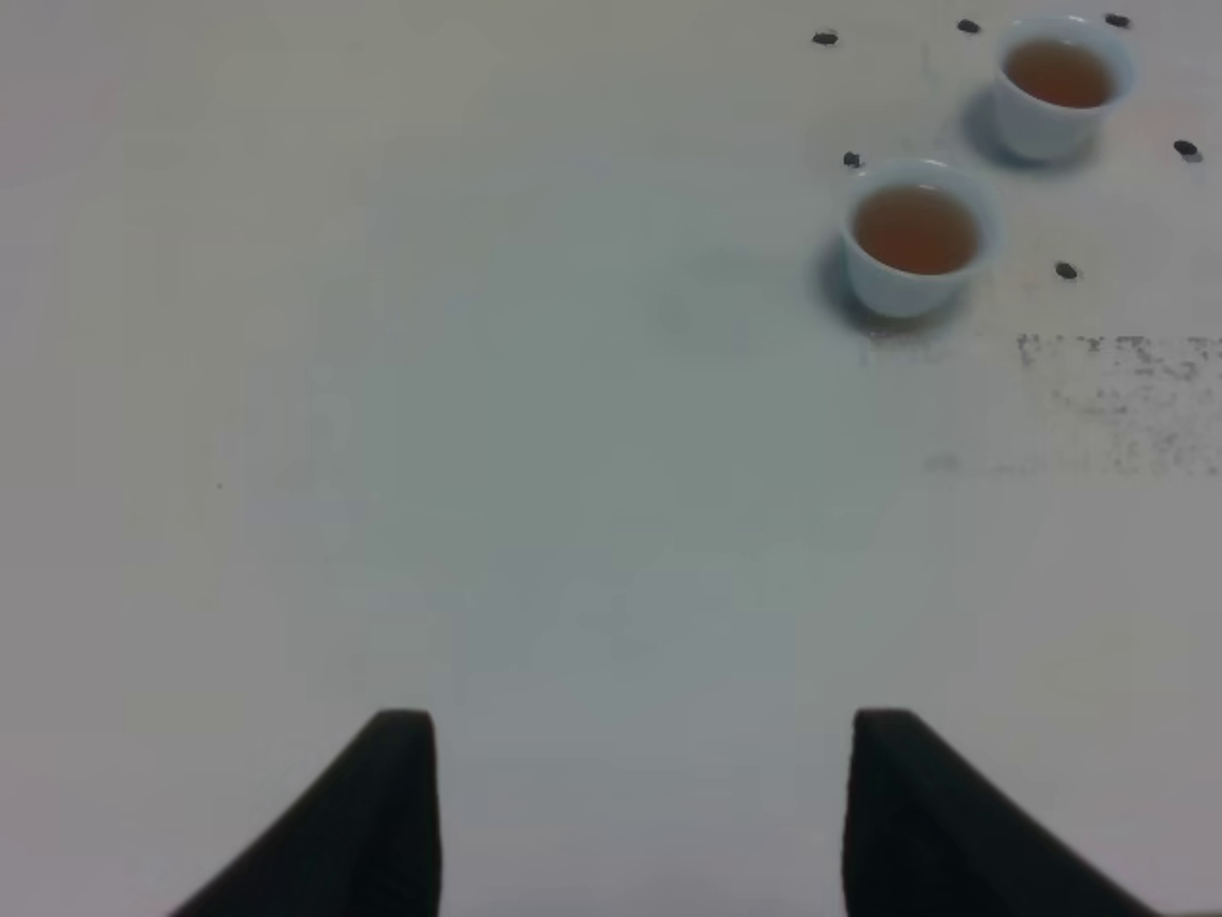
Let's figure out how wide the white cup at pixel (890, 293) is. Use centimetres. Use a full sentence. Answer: Edge to edge, the white cup at pixel (890, 293) spans 4.9 centimeters.
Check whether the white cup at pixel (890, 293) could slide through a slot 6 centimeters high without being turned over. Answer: yes
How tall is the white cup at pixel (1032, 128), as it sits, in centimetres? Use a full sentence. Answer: The white cup at pixel (1032, 128) stands 4.1 centimeters high.
